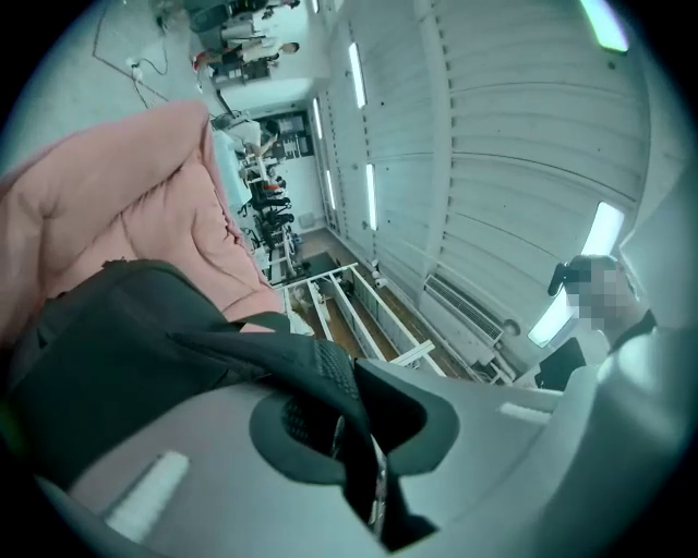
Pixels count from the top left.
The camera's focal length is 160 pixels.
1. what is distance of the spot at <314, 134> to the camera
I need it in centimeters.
About 400.7 centimeters
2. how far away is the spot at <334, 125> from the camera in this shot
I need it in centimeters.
About 371.0 centimeters
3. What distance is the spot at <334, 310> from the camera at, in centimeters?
About 310.1 centimeters
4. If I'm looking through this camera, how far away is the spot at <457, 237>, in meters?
About 1.906 meters
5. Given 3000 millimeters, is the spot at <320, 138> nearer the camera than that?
No
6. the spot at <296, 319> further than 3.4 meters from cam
No
